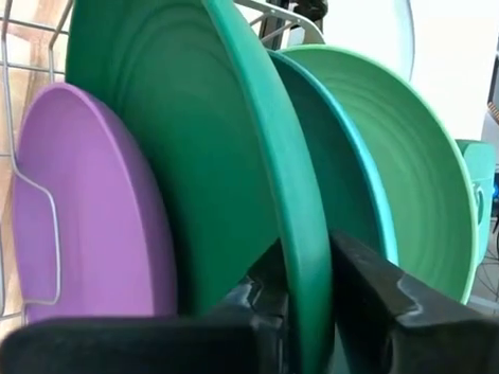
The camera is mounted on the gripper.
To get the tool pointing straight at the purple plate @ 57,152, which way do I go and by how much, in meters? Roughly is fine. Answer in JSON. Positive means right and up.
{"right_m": -0.14, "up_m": 0.01}
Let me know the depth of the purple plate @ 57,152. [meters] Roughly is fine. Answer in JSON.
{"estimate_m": 0.20}
